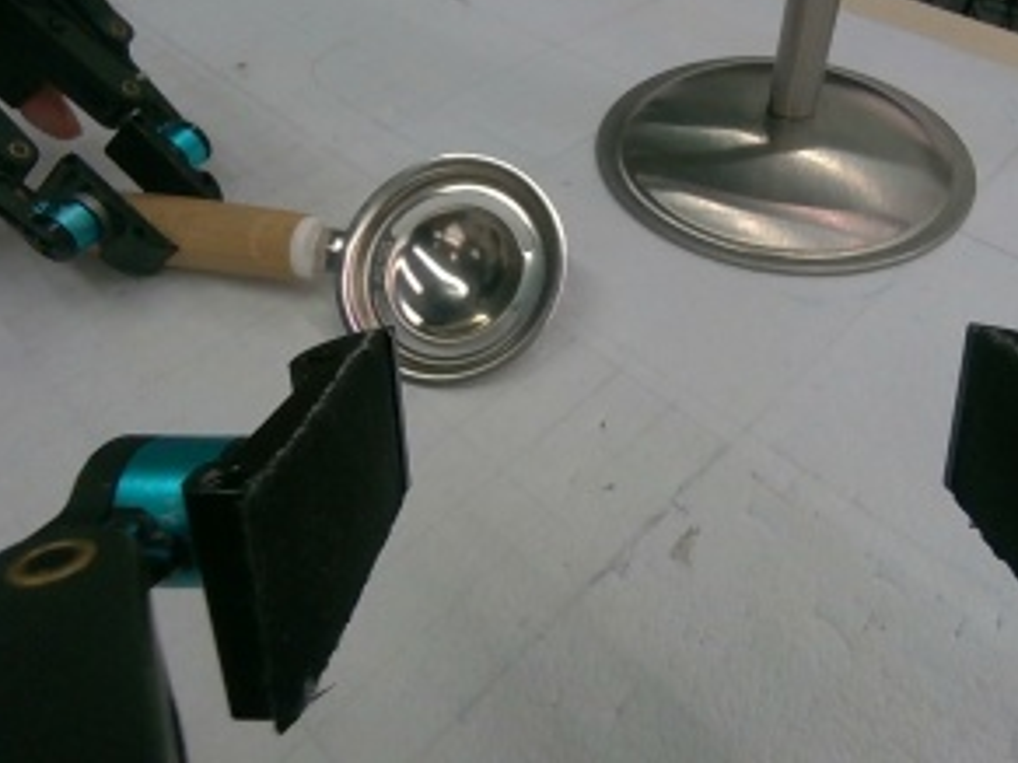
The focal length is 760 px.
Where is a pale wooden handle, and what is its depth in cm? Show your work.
Position in the image: (239, 239)
Edge pixels: (158, 229), (322, 250)
Span in the image = √((322 - 158)² + (250 - 229)²) = 165 px
Physical span ≈ 5.5 cm
Depth = focal length × physical span / span in the image = 760 × 5.5 / 165 = 25.3 cm
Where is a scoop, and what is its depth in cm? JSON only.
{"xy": [446, 260], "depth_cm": 24.0}
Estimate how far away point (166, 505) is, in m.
0.070
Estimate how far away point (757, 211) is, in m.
0.267
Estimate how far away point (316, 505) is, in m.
0.076
